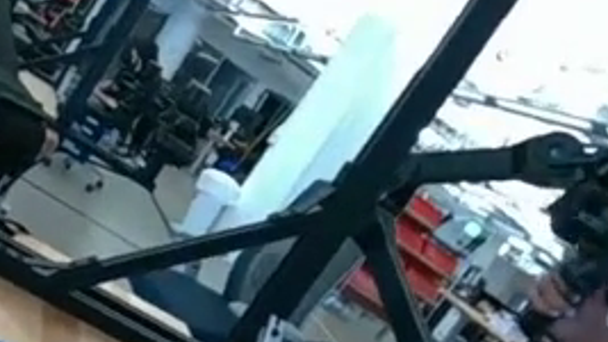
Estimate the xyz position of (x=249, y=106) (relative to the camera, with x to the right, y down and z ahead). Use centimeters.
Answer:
(-38.3, -42.9, 503.4)

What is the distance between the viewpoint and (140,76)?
2825 mm

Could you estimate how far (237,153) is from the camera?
4.979 meters

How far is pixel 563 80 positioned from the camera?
4937 mm

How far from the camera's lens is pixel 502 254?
5001mm

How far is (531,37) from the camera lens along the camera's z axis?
5.118 m

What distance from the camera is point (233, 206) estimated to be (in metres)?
4.480

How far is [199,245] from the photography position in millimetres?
787

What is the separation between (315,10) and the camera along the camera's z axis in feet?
17.400

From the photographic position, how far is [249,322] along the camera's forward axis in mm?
837

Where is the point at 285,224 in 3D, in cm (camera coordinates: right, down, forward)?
(-2.2, 6.0, 82.2)

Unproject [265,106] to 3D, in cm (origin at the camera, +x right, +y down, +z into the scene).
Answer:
(-27.7, -42.8, 504.9)
